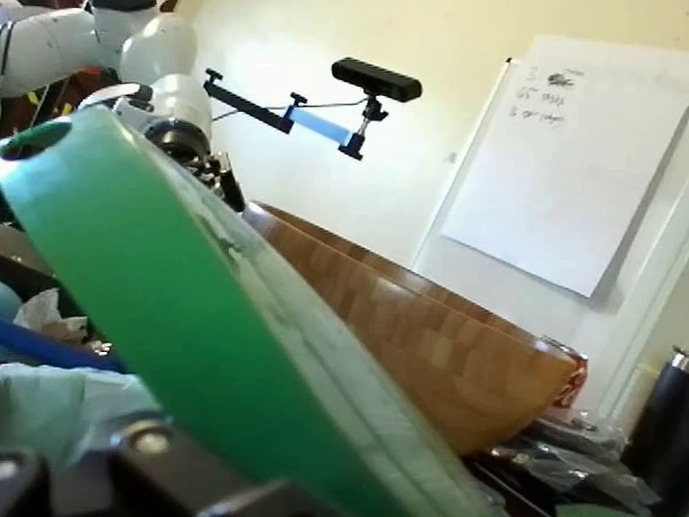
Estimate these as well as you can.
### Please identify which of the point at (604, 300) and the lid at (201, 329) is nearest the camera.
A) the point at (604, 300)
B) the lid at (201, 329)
B

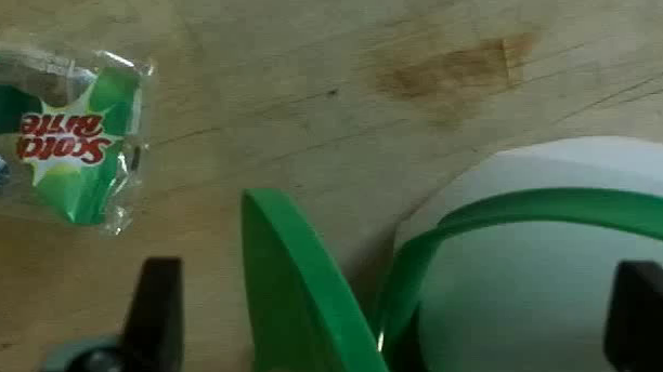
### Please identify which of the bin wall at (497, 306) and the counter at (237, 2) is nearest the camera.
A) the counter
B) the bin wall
B

